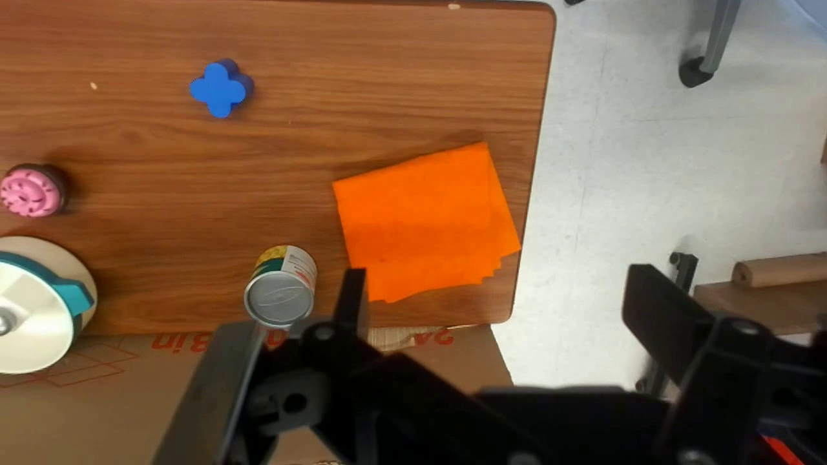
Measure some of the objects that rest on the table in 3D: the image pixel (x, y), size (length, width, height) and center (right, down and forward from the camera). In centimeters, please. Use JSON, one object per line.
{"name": "blue flower-shaped block", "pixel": [221, 86], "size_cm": [3.8, 3.6, 4.0], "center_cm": [-16.0, -12.5, 40.7]}

